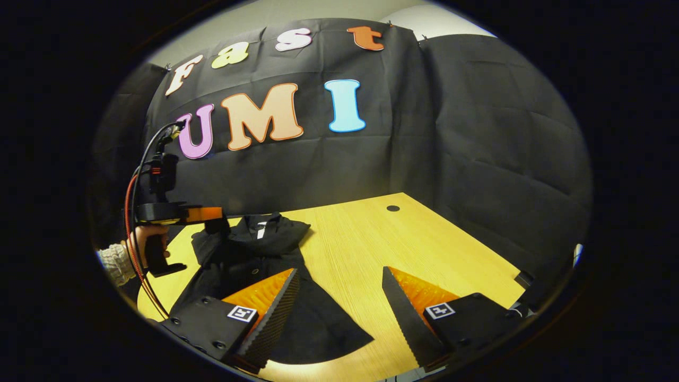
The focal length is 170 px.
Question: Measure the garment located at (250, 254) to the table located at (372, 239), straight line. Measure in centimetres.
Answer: About 33.8 cm apart.

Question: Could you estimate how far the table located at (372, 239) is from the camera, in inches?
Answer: I'd say 19.1 in.

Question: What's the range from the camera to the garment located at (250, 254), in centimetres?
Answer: About 39.5 cm.

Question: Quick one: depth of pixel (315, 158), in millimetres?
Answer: I'd say 730 mm.

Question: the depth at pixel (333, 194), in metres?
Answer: It's roughly 0.800 m from the lens.

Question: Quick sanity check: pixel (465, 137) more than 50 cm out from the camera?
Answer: Yes

